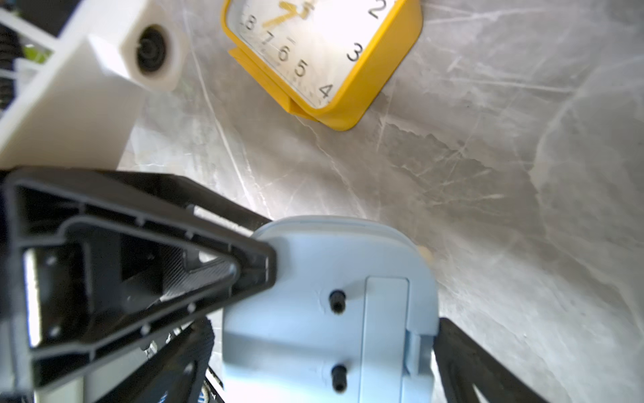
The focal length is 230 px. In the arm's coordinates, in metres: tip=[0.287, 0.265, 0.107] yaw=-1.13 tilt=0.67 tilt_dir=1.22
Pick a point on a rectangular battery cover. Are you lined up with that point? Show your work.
Rectangular battery cover: pixel (384, 335)
Where the gripper would land if lowered vertically: (322, 330)
Gap right in the image ≈ 0.025 m
Gap up in the image ≈ 0.004 m
Image right, in the arm's axes = (cos(yaw), sin(yaw)) = (cos(-1.13), sin(-1.13)) = (0.427, -0.904)
Image up, in the arm's axes = (-sin(yaw), cos(yaw)) = (0.904, 0.427)
Move = gap right * image right + gap up * image up = 0.025 * (0.427, -0.904) + 0.004 * (0.904, 0.427) = (0.014, -0.021) m
Goal = tip + move = (0.287, 0.265) + (0.014, -0.021) = (0.301, 0.244) m
Distance to move = sqrt(0.014^2 + (-0.021)^2) = 0.025 m
Lined up (within 0.02 m)? 0.025 >= 0.02, so no
